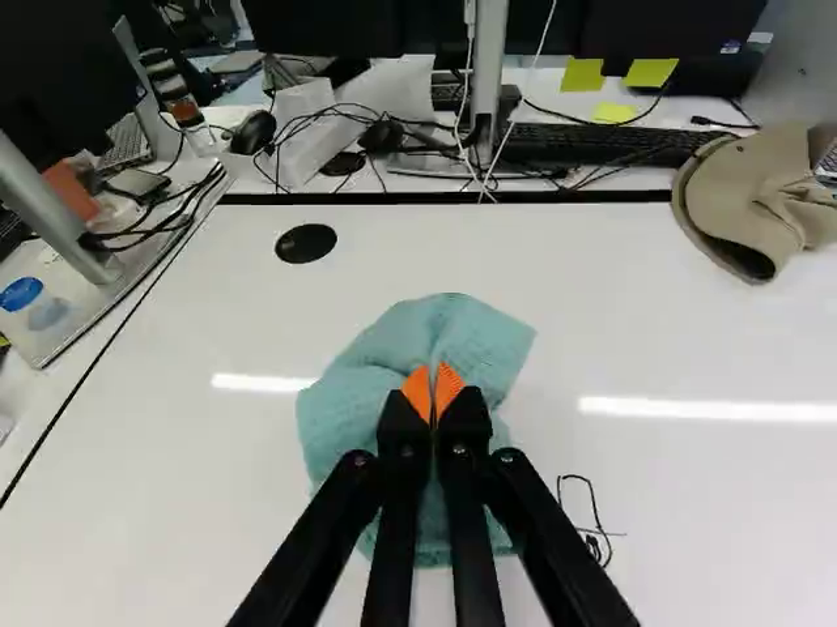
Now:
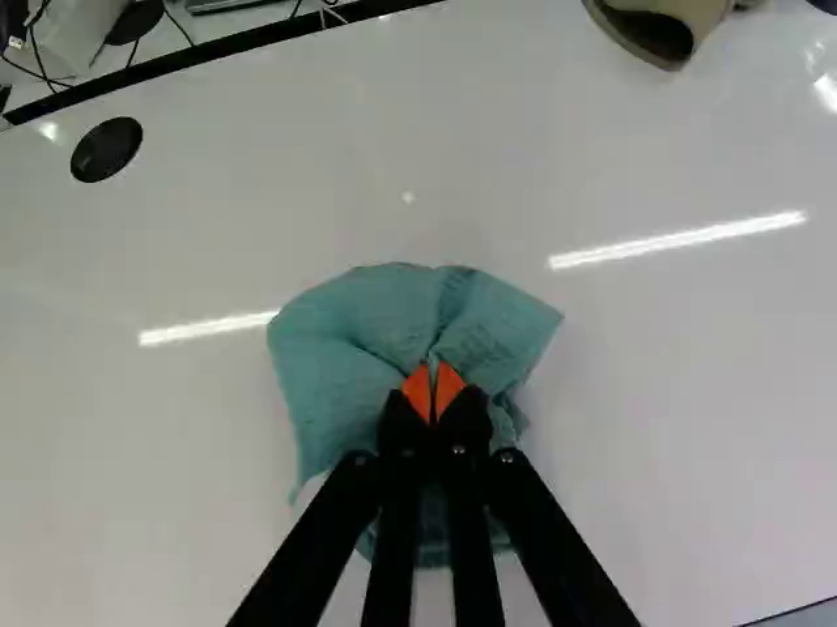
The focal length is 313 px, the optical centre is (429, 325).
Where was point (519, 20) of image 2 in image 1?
[630, 227]
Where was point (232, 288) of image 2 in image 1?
hidden
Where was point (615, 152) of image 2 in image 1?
[715, 338]
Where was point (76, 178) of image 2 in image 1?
[277, 255]
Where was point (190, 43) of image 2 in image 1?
[384, 190]
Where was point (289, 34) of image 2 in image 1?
[454, 201]
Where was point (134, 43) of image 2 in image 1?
[342, 178]
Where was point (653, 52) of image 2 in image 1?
[736, 269]
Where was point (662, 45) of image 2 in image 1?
[742, 265]
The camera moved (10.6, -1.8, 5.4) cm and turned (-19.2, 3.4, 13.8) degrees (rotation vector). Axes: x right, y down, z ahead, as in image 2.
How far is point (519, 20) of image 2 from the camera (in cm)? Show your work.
In image 1: (630, 227)
Lens distortion: small
With the camera's turn undone = (630, 227) rotated by (19.2, -3.4, -13.8) degrees = (597, 45)
Shift in x = 597 - 519 = 78 px
Pixels from centre = 597 - 429 = 168 px
Depth = (focal length * move right - pixels from centre * move ahead) / shift = (313 * 10.6 - 168 * 5.4) / 78 = (3317.8 - 907.2) / 78 = 2410.6 / 78 = 30.9 cm
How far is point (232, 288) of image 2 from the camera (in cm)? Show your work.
In image 1: hidden, so can't triangulate
Depth: about 25.6 cm
